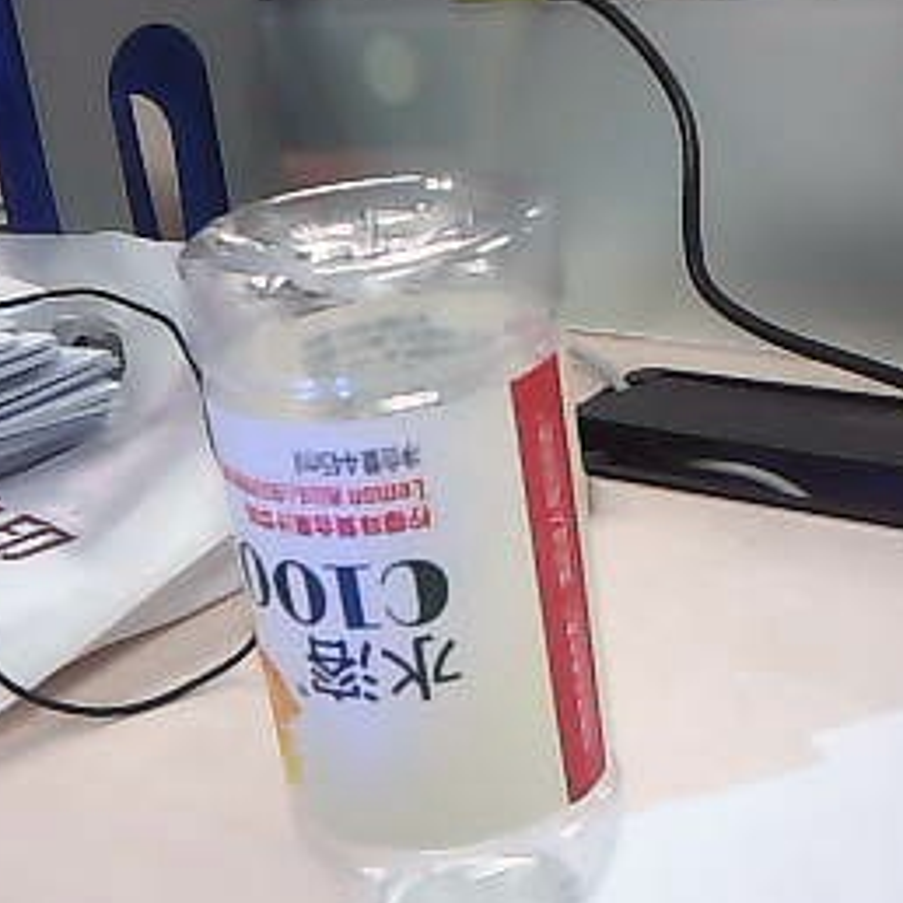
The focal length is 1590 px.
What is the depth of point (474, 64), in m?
0.782
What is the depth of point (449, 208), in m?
0.269
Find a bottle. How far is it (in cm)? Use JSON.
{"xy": [372, 320], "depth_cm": 24.9}
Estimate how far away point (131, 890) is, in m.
0.434
